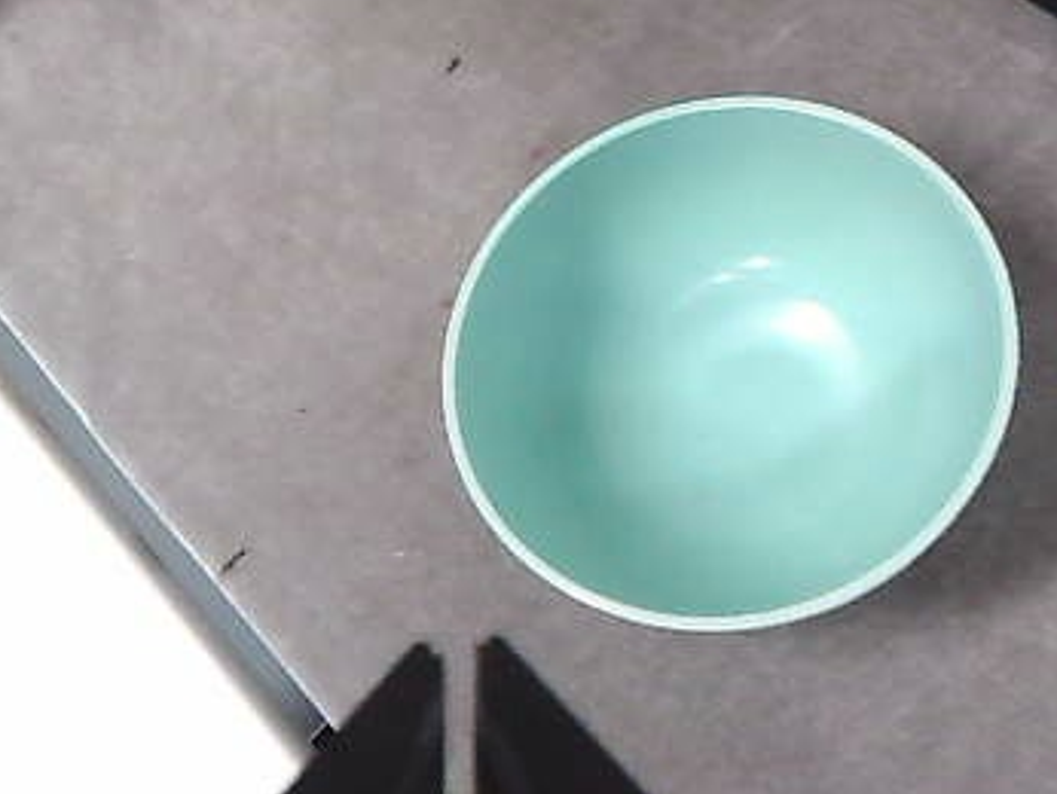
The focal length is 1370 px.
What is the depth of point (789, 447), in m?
0.330
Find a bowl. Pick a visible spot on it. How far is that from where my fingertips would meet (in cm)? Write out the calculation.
Where the fingertips would meet: pixel (463, 687), depth: about 12.3 cm
Bowl: pixel (728, 361), depth: about 34.3 cm
Ahead = object depth - fingertip depth = 34.3 - 12.3 = 22.0 cm
Right of the fingertips: about 6.8 cm
Down from the fingertips: about -2.8 cm
Straight-line distance = sqrt(ahead^2 + right^2 + down^2) = sqrt(22.0^2 + 6.8^2 + (-2.8)^2) = 23.2 cm
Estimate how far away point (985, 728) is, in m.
0.295
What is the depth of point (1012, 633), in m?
0.300
